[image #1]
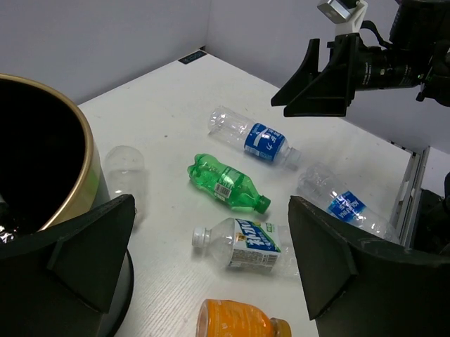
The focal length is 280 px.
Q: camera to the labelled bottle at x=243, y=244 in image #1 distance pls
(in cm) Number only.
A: 39.8
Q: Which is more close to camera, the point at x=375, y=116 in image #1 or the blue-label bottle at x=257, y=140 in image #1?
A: blue-label bottle at x=257, y=140 in image #1
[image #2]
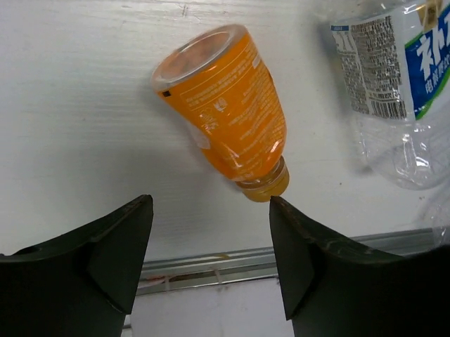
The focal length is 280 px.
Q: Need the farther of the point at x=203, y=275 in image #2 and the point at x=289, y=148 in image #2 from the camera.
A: point at x=203, y=275 in image #2
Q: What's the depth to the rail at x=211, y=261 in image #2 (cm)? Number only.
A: 26.8
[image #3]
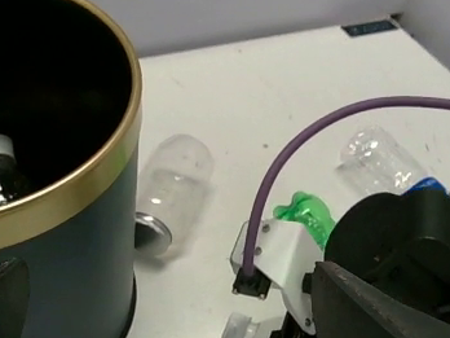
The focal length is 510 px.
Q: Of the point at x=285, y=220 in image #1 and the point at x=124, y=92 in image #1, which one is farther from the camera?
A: point at x=124, y=92 in image #1
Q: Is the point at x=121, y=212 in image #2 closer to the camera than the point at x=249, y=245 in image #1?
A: yep
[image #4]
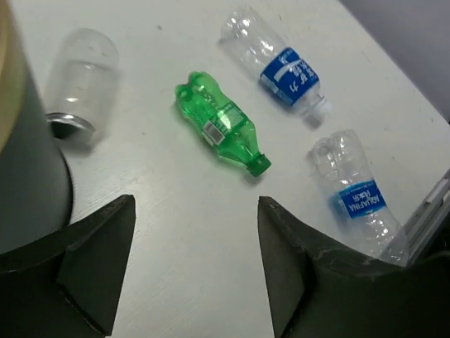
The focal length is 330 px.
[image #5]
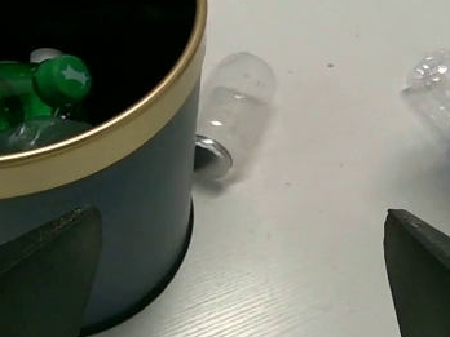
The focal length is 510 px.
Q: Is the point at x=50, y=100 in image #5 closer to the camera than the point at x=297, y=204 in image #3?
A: yep
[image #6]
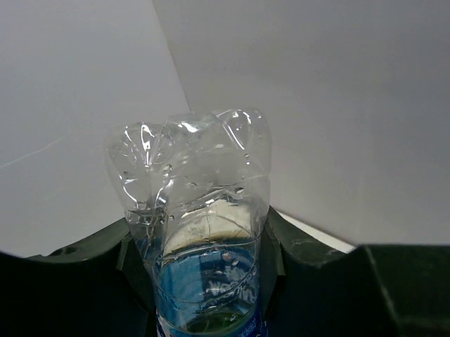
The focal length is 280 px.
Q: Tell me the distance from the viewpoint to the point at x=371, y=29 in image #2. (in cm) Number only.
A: 15.3
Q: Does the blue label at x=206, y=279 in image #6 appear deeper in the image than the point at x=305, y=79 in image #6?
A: nope
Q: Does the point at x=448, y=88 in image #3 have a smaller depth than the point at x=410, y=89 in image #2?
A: nope
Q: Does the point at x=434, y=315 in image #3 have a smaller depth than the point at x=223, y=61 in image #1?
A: yep
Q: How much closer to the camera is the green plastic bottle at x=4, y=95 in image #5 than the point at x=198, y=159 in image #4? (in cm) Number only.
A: 10.3
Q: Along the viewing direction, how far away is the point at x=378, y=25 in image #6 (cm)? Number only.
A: 28.6
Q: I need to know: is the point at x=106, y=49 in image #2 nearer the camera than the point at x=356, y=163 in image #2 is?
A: yep
